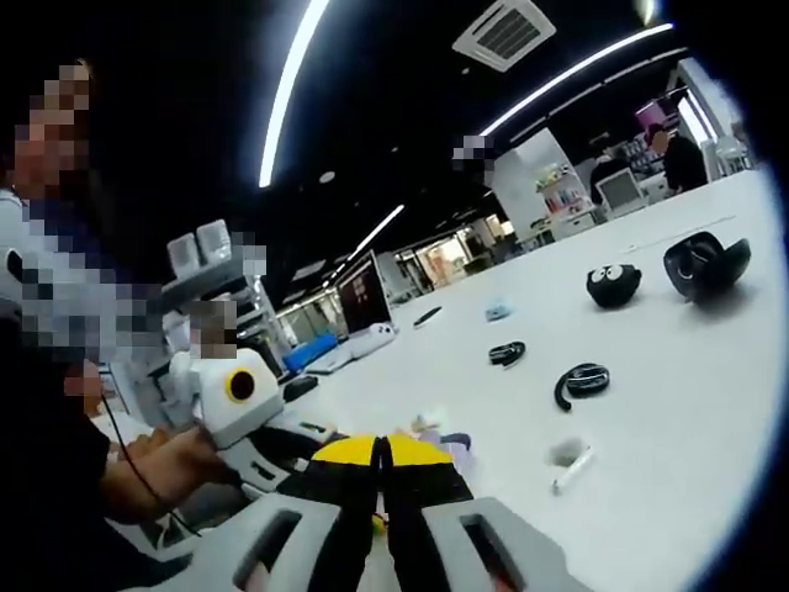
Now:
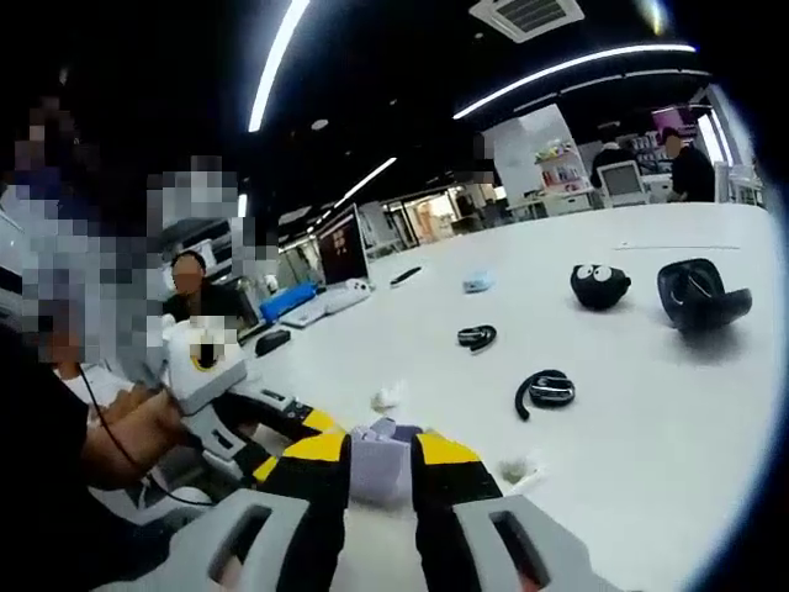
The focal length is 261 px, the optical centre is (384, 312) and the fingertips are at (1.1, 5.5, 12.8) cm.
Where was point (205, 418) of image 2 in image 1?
[242, 451]
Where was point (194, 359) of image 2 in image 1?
[228, 390]
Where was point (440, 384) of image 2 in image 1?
[478, 399]
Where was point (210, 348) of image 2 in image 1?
[246, 377]
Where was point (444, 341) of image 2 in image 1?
[476, 363]
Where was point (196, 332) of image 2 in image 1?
[231, 361]
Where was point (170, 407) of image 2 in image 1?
[201, 442]
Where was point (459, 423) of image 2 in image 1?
[503, 427]
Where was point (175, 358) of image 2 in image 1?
[208, 389]
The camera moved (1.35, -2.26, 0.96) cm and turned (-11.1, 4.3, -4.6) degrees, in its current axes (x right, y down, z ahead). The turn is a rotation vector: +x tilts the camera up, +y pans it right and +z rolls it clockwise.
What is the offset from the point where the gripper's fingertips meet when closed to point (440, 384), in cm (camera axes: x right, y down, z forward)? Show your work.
Same point in image 1: (478, 399)
Lens distortion: too large to triangulate
Depth by eye ≈ 21.6 cm
Right of the camera ≈ 4.8 cm
Down from the camera ≈ 6.2 cm
From the fingertips = (right, down, depth) - fingertips = (4.8, 6.2, 21.6) - (1.1, 5.5, 12.8) = (3.7, 0.7, 8.8) cm
Would closing now pinch that exact spot? no
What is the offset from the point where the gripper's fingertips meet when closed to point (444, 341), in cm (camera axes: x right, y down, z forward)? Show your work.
Same point in image 1: (476, 363)
Lens distortion: too large to triangulate
Depth by eye ≈ 28.9 cm
Right of the camera ≈ 6.8 cm
Down from the camera ≈ 3.3 cm
From the fingertips = (right, down, depth) - fingertips = (6.8, 3.3, 28.9) - (1.1, 5.5, 12.8) = (5.7, -2.2, 16.1) cm
Would closing now pinch that exact spot? no
